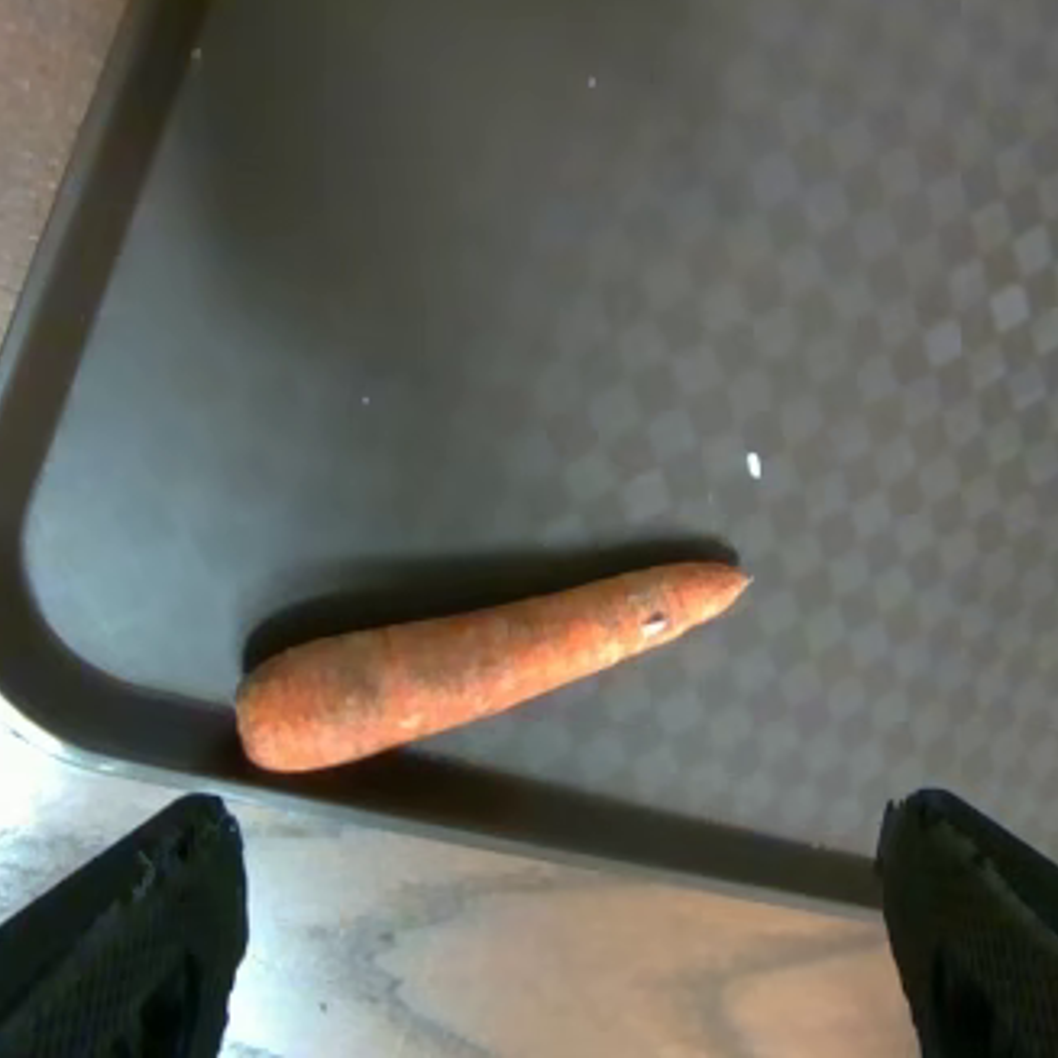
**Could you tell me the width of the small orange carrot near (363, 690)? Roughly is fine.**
2 centimetres.

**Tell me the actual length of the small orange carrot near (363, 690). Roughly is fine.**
13 centimetres.

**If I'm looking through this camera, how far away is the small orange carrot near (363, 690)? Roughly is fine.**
23 centimetres.

